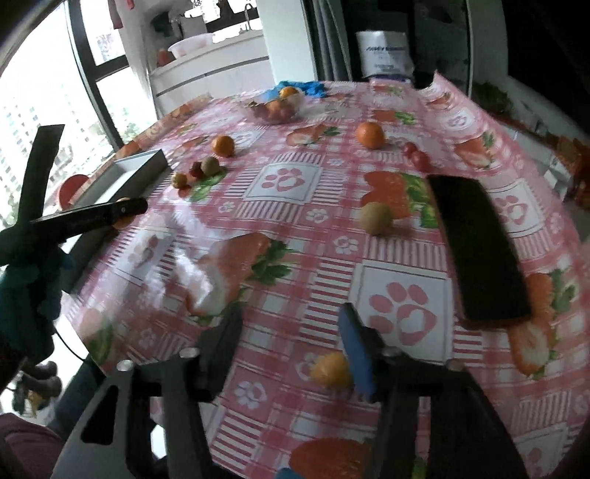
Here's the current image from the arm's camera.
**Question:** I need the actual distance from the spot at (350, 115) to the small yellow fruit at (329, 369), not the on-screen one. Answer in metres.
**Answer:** 0.394 metres

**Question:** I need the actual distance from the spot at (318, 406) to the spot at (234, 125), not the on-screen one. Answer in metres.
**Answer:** 0.478 metres

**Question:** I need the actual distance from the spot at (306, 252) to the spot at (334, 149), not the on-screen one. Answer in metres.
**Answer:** 0.168 metres

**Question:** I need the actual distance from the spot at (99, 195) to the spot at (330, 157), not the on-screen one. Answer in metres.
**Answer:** 0.486 metres

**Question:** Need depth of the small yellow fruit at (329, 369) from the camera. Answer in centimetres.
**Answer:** 10.4 centimetres

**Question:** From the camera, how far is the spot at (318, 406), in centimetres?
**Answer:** 10.4 centimetres

